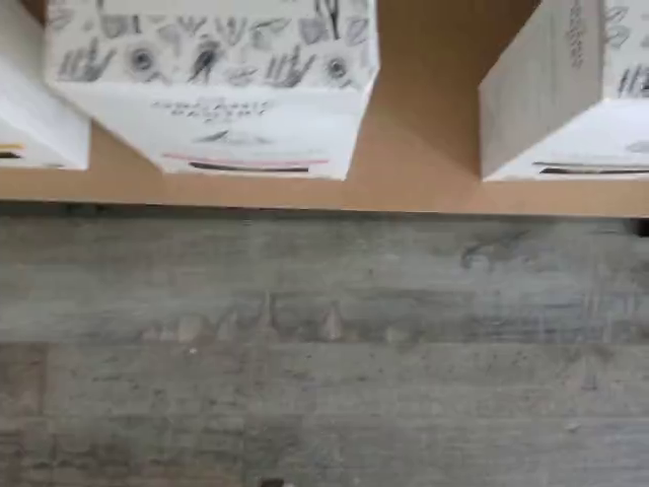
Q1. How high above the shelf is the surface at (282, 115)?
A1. Approx. 150 millimeters.

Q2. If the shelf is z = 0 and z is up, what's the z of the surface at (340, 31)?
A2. Approx. 185 millimeters.

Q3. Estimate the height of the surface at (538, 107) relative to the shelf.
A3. Approx. 116 millimeters.

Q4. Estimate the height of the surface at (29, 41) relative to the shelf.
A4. Approx. 99 millimeters.

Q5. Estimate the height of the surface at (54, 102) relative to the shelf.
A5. Approx. 59 millimeters.

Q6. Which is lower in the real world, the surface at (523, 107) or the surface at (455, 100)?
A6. The surface at (455, 100).

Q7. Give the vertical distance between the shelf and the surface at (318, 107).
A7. Approx. 160 millimeters.

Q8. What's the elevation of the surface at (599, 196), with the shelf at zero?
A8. Approx. 0 millimeters.

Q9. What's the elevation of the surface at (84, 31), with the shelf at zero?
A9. Approx. 183 millimeters.

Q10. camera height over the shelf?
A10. Approx. 405 millimeters.

